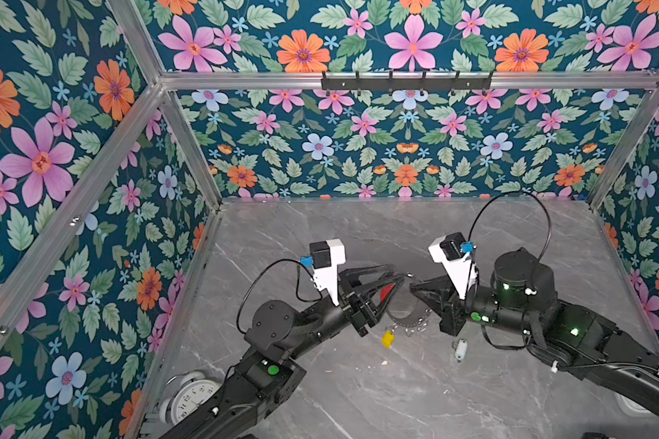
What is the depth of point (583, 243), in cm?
113.1
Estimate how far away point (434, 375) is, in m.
0.89
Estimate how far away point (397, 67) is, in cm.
94.5
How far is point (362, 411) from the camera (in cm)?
84.5
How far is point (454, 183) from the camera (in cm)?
123.0
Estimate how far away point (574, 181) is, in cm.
122.1
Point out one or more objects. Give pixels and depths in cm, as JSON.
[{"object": "aluminium frame horizontal bar back", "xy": [169, 82], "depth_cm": 94.5}, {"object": "aluminium frame bar", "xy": [30, 281], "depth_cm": 59.4}, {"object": "black hook rack", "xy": [358, 83], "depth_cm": 93.6}]
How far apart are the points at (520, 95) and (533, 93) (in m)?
0.03
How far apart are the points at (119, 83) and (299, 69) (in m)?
0.38
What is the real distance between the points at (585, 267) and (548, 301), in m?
0.66
